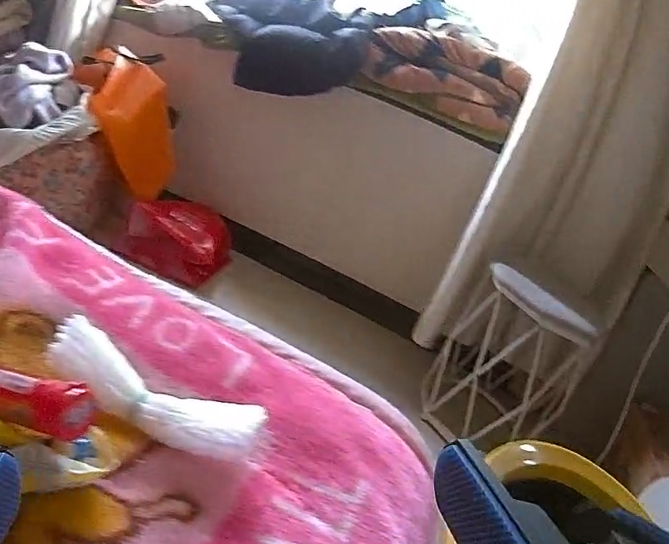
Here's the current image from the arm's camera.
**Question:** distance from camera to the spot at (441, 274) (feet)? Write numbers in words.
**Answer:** five feet

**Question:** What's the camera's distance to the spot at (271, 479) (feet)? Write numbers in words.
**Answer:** one foot

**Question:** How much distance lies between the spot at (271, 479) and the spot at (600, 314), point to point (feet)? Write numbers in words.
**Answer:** four feet

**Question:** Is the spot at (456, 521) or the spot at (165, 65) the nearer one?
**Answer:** the spot at (456, 521)

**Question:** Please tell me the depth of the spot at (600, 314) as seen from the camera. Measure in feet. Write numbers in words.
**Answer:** four feet

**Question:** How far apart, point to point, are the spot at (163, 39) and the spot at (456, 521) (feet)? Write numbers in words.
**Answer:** six feet

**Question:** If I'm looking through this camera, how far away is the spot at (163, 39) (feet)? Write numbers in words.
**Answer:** five feet

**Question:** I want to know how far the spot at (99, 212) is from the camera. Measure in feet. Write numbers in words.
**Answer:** five feet

